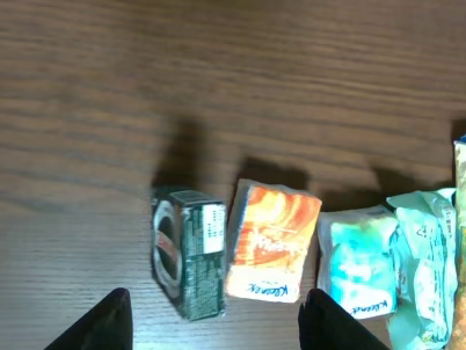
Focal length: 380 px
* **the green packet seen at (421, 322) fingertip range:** 0.213 metres.
